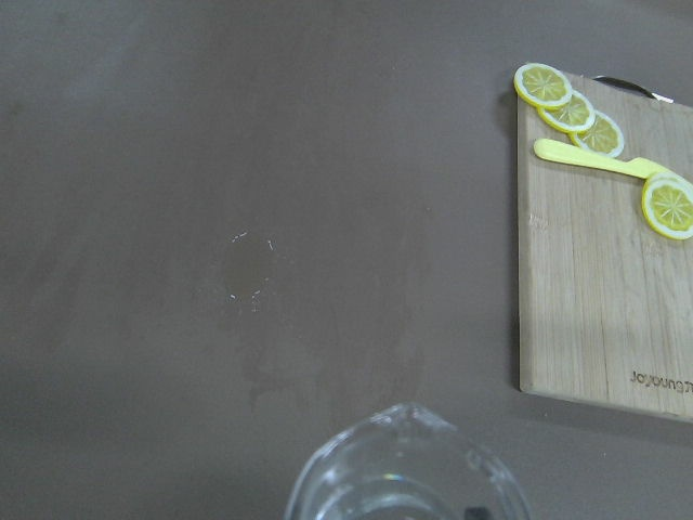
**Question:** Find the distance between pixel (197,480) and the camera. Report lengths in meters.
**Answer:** approx. 0.316 meters

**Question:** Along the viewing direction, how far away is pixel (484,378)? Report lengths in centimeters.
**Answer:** approx. 38.1 centimeters

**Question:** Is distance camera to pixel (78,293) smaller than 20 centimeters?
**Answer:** no

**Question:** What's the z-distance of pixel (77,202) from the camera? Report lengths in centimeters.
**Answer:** approx. 36.9 centimeters

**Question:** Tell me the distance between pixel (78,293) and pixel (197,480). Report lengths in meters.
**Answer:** approx. 0.150 meters

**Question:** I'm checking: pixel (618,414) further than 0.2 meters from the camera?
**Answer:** yes

